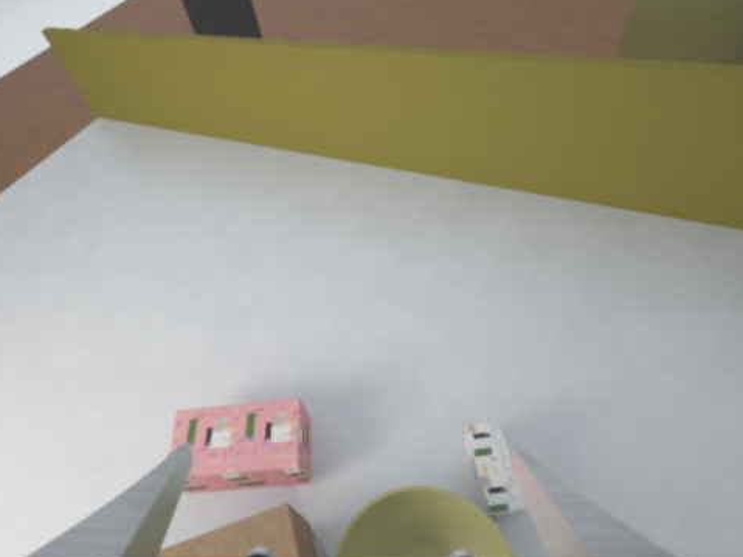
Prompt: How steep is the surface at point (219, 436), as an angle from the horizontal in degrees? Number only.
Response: 0

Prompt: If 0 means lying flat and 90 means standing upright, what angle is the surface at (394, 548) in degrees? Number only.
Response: 40

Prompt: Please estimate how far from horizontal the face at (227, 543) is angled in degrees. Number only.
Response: 0

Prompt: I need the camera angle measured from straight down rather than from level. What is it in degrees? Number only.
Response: 40

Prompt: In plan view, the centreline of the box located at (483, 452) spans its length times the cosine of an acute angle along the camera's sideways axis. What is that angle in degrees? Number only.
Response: 83

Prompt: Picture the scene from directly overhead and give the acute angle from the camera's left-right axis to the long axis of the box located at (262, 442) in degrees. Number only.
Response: 4

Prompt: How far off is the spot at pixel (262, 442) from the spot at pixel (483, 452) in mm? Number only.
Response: 239

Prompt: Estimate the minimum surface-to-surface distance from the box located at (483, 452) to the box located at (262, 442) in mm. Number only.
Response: 186

